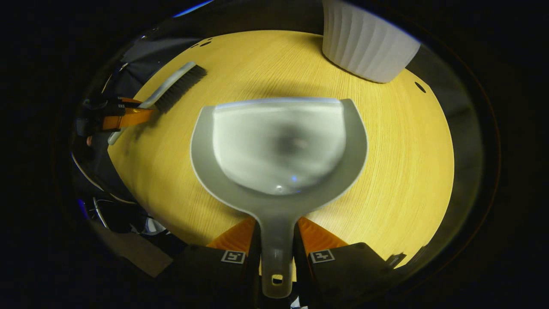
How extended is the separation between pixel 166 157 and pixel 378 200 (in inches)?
15.07

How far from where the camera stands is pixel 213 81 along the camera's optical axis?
0.243 m

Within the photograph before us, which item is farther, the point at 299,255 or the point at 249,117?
the point at 249,117

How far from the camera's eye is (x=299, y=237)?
0.313ft

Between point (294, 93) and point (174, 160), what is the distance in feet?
0.835

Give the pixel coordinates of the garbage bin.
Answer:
(369, 47)

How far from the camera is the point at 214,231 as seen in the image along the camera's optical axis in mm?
170

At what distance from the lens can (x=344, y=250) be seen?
0.062m

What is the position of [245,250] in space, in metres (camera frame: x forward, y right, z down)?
(0.077, -0.021, 0.077)

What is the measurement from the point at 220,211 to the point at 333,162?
177 mm

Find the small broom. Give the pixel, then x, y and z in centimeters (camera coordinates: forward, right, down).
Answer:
(175, 86), at (21.5, -23.4, -19.1)

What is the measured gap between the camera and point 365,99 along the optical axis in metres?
0.201

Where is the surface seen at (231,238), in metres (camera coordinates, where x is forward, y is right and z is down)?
(0.092, -0.036, 0.076)

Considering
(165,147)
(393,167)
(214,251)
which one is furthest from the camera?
(165,147)

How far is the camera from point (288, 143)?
17.7 centimetres

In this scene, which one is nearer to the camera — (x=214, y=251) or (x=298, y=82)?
(x=214, y=251)

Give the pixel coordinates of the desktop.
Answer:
[407, 163]

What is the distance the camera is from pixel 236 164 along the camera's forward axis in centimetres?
17.7

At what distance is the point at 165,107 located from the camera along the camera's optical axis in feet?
0.756

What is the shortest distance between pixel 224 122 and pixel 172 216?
21.9 cm
